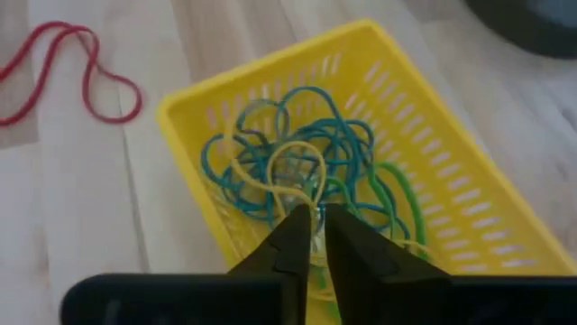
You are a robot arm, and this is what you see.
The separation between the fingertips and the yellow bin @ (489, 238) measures 8.8 cm.
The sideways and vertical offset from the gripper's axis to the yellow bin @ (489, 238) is 8.2 cm to the right and 2.4 cm down.
